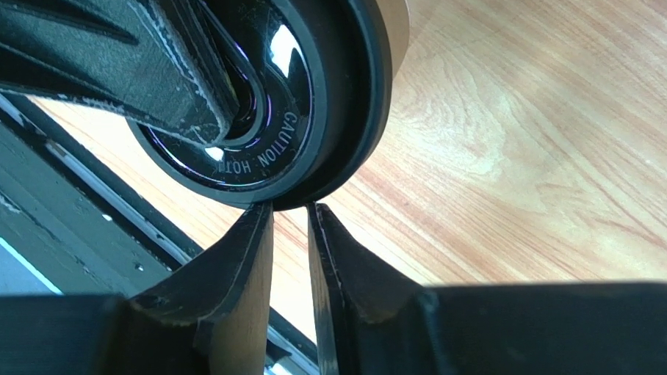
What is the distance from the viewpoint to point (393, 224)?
0.820 ft

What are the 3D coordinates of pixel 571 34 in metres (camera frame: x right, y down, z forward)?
(0.090, -0.058, 0.182)

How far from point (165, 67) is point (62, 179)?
283 mm

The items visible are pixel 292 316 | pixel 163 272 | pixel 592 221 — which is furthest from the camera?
pixel 163 272

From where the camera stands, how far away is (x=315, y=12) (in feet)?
0.360

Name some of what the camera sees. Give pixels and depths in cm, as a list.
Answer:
- round black plastic lid (294, 113): 11.9 cm

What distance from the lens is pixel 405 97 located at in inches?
8.51

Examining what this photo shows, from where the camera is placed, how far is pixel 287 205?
0.452 feet

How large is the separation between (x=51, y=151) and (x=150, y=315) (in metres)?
0.353

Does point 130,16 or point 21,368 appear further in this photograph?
point 130,16

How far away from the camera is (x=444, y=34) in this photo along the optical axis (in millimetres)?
198

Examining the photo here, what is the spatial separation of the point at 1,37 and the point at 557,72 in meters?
0.187

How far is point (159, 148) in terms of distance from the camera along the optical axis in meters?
0.139

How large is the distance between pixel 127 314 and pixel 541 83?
0.193 m

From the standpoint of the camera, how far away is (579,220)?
0.705 ft

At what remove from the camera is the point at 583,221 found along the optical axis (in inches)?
8.43

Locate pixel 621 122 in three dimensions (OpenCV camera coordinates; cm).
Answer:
(11.1, -2.6, 19.0)

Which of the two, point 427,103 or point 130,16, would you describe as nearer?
point 130,16
